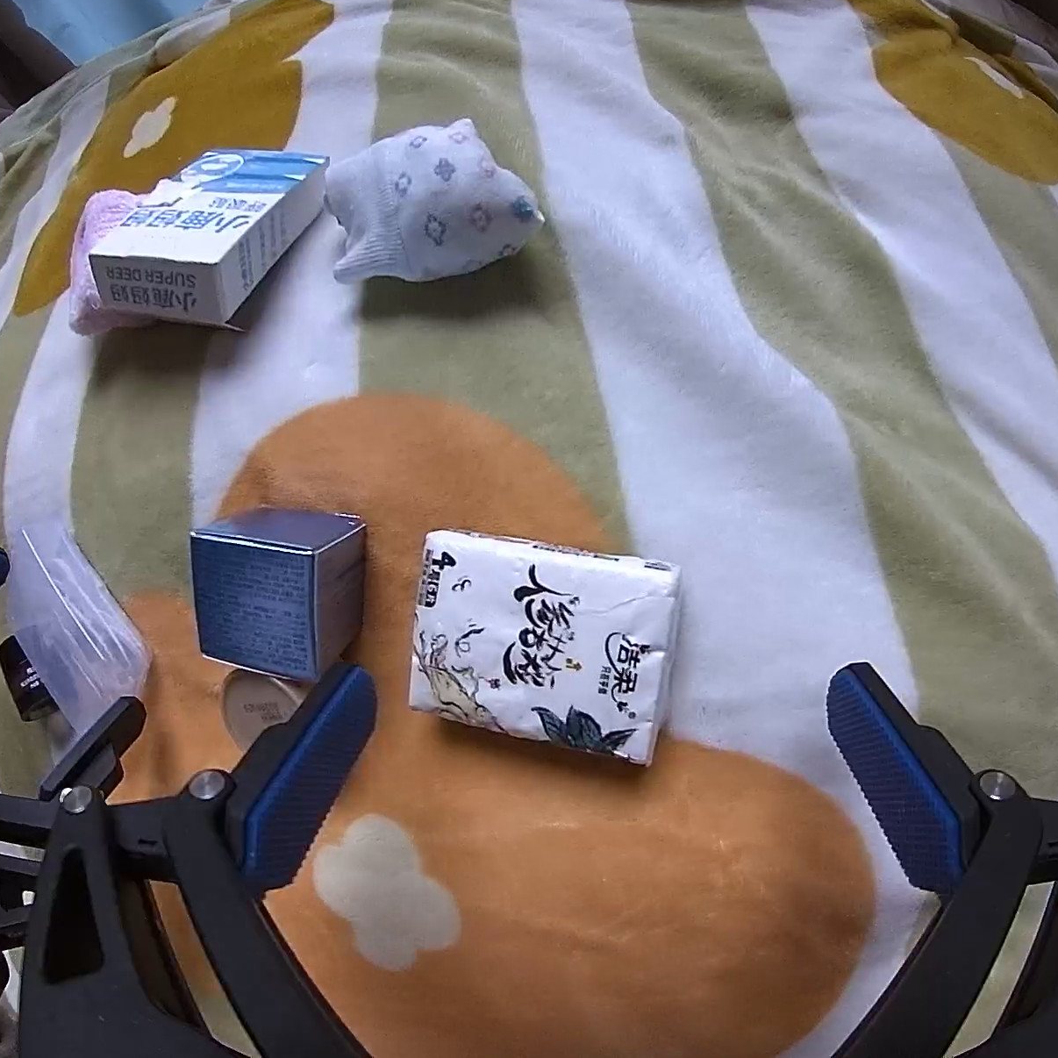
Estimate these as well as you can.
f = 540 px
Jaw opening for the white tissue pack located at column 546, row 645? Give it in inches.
It measures about 2.4 inches.
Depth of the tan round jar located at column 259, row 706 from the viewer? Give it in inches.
I'd estimate 4.6 inches.
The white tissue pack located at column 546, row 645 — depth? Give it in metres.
0.119 metres from the camera.
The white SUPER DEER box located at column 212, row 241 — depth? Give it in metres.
Roughly 0.122 metres from the viewpoint.
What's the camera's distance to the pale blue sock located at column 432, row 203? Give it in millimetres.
I'd estimate 131 millimetres.
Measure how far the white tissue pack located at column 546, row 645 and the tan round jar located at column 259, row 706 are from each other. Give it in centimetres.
Just about 8.1 centimetres.
